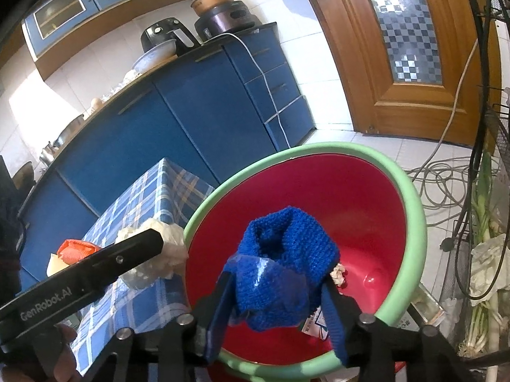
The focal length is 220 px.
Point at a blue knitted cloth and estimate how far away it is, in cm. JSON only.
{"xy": [282, 261], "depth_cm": 10.8}
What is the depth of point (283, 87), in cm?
105.1
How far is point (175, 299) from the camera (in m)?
0.151
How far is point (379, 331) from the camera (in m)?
0.067
